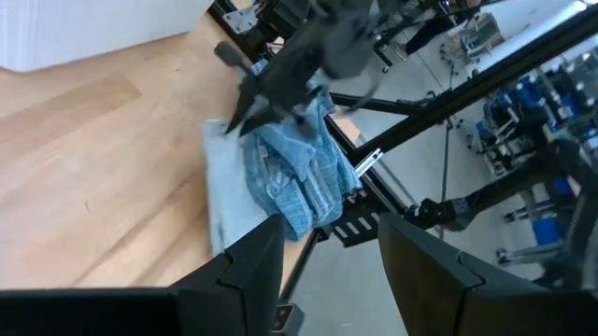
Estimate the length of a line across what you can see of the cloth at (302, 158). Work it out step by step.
Real size ≈ 18.2 cm
Edges: (247, 177), (338, 146)
Size in pixels = √((338 - 247)² + (177 - 146)²) = 96 px
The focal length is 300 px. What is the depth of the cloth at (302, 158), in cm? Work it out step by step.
Distance from the camera = focal length × real size / size in pixels = 300 × 18.2 / 96 = 56.9 cm
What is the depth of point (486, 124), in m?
5.555
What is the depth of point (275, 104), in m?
0.397
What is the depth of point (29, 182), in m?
0.330
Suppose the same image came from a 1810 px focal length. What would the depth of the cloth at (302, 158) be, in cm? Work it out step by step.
Distance from the camera = focal length × real size / size in pixels = 1810 × 18.2 / 96 = 343.1 cm
